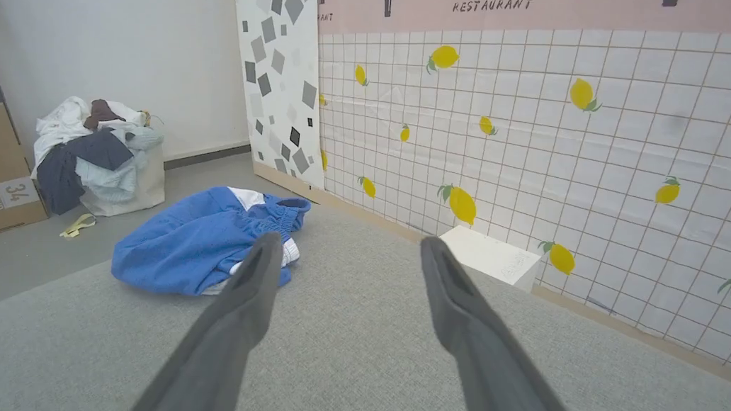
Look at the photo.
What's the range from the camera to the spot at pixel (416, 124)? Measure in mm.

I'd estimate 978 mm.

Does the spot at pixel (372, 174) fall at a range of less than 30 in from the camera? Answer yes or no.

No.

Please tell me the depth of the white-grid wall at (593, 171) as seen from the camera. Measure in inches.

About 28.4 in.

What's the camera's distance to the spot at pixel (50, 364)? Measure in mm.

Approximately 267 mm.

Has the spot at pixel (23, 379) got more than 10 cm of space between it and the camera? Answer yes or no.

Yes.

